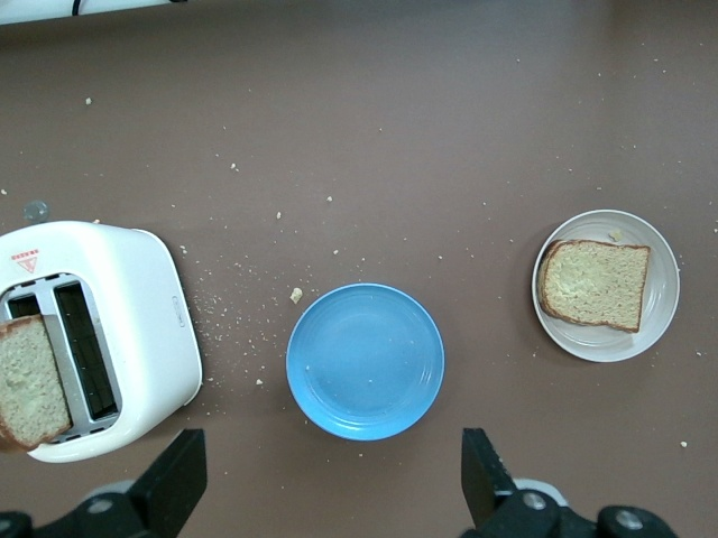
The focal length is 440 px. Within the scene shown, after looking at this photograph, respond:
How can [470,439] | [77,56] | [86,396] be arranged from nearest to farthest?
[470,439], [86,396], [77,56]

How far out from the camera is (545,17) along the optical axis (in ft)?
1.889

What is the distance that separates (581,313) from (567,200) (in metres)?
0.152

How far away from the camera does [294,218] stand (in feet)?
1.846

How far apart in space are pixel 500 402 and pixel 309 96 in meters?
0.475

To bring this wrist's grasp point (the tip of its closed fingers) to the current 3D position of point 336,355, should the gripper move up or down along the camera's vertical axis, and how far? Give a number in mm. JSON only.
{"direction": "down", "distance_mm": 43}

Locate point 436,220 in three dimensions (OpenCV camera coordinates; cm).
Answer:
(9.7, -7.1, 57.1)

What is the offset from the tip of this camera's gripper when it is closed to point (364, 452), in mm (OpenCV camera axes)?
(12, 171, 403)

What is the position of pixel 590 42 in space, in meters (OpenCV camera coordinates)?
(0.306, -0.312, 0.578)

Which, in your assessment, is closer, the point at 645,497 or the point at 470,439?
the point at 470,439

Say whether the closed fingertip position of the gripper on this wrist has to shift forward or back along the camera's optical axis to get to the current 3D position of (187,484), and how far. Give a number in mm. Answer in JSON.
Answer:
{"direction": "back", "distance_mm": 30}

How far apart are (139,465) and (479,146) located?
60.6cm

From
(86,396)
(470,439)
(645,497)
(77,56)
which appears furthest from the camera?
(645,497)

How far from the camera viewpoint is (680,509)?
0.586m

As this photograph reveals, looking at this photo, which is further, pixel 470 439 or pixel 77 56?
pixel 77 56

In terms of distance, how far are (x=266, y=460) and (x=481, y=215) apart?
1.397ft

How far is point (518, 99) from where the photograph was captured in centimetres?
57.5

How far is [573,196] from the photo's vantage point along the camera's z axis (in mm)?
579

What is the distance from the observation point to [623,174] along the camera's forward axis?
22.91 inches

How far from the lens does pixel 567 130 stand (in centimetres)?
57.8

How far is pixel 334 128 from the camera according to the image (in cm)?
56.4

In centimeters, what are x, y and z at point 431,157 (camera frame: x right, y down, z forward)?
(9.0, -15.3, 57.0)

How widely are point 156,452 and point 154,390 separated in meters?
0.192

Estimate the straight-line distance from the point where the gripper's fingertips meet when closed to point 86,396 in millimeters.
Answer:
346

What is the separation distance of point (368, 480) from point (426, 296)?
0.253 metres

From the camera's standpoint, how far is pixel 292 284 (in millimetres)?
563
